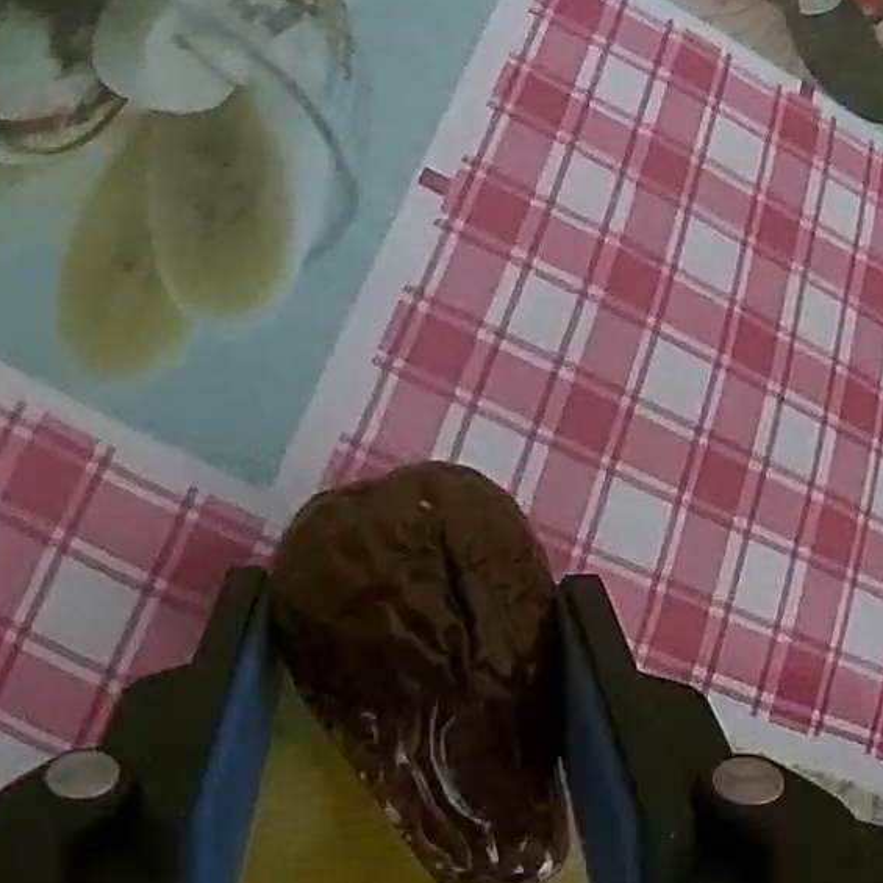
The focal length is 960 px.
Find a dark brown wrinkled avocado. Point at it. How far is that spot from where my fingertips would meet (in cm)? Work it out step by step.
Where the fingertips would meet: at (401, 593), depth ~ 13.1 cm
Dark brown wrinkled avocado: at (416, 608), depth ~ 10.4 cm
Forward = object depth - fingertip depth = 10.4 - 13.1 = -2.7 cm
Right of the fingertips ~ 0.2 cm
Down from the fingertips ~ -0.5 cm
Straight-line distance = sqrt(forward**2 + right**2 + down**2) = sqrt((-2.7)**2 + 0.2**2 + (-0.5)**2) = 2.8 cm
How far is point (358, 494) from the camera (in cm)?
11.4
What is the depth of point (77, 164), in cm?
14.4
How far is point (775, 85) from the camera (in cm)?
18.9
